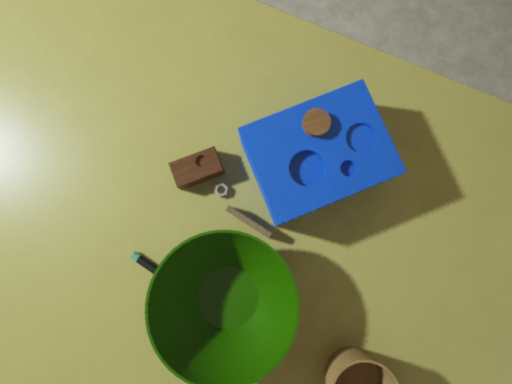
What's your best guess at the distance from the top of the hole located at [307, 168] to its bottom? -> 10 millimetres
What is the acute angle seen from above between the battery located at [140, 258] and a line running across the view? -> 34 deg
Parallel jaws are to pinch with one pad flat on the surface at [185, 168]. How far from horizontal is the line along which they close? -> 90 deg
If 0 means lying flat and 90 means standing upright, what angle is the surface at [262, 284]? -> 47 deg
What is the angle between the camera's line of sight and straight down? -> 7 deg
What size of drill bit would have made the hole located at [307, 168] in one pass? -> 42 millimetres
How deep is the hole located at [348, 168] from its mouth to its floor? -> 8 millimetres
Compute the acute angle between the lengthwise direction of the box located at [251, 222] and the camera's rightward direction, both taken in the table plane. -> 33 deg
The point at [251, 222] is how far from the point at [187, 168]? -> 105 millimetres
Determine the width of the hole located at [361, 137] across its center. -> 36 millimetres
